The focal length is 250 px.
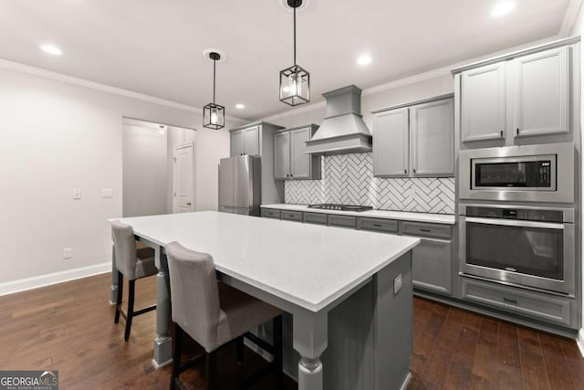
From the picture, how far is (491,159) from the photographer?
2293mm

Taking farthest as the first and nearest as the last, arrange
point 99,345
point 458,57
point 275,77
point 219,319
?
point 275,77 > point 458,57 > point 99,345 > point 219,319

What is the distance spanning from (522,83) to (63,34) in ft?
13.8

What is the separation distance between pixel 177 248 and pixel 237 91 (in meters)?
3.31

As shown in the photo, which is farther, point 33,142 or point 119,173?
point 119,173

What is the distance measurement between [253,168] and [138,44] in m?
2.35

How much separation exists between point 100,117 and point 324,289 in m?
4.26

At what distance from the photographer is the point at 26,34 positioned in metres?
2.44

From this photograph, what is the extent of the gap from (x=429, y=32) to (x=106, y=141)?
430 centimetres

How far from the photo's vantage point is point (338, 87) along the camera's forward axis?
3.76m

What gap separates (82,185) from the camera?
11.6 feet

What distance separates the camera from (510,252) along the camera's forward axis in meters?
2.24

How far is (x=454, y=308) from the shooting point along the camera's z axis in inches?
103

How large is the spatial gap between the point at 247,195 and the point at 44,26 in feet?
9.89

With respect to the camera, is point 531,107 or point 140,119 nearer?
point 531,107

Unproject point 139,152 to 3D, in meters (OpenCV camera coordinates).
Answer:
(-3.55, -0.97, 5.89)

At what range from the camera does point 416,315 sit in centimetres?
246

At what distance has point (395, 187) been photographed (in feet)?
11.7

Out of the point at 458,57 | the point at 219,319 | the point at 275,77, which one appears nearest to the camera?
the point at 219,319

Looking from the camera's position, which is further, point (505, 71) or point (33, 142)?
point (33, 142)

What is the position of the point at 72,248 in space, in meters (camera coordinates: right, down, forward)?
(-2.99, 0.73, 3.46)

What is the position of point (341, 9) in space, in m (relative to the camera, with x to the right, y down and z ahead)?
(0.41, -1.54, 2.11)

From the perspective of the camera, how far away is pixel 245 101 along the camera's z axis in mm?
4426
